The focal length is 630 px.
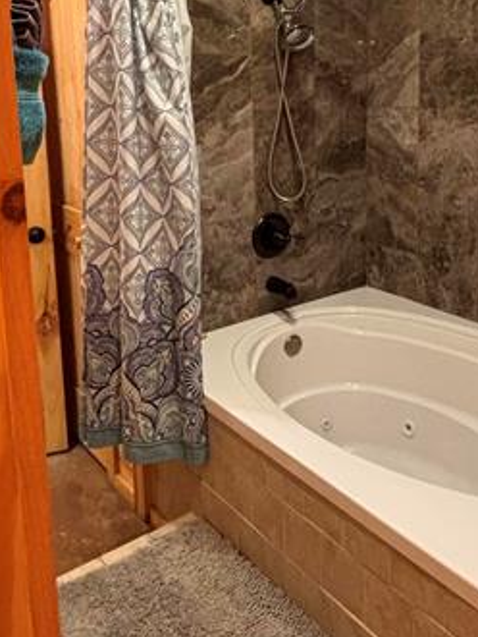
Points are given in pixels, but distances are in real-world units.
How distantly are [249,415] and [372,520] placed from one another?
52cm

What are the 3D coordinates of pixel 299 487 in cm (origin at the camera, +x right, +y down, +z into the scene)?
(16, 39, 167)

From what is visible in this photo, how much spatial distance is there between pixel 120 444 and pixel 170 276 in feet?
1.90

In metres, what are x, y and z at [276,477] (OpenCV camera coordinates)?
(0.11, 0.39, 1.76)

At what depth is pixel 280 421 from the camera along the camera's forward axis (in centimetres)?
183

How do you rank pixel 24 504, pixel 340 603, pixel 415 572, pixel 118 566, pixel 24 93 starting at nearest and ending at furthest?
pixel 24 504 → pixel 24 93 → pixel 415 572 → pixel 340 603 → pixel 118 566

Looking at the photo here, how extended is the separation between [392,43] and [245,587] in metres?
1.91

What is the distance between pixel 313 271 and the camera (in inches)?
103

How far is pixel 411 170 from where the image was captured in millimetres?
2386

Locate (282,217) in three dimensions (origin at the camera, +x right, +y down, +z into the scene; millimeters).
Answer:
(174, -403, 2431)

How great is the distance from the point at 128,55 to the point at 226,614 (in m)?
1.48

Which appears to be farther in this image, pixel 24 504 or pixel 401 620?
pixel 401 620

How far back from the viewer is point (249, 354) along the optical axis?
2.27 metres

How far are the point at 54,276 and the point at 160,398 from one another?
2.69ft

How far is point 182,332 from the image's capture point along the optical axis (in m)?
1.92

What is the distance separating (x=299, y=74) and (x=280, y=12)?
9.7 inches

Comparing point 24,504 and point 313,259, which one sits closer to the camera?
point 24,504

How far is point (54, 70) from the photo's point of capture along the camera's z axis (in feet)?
7.29

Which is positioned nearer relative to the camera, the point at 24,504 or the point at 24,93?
the point at 24,504

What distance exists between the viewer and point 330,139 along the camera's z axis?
2460mm

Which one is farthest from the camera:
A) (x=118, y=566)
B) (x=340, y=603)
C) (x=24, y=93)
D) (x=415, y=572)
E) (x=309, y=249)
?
(x=309, y=249)

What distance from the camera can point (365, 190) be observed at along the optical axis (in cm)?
262

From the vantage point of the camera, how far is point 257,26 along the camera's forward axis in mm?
2148
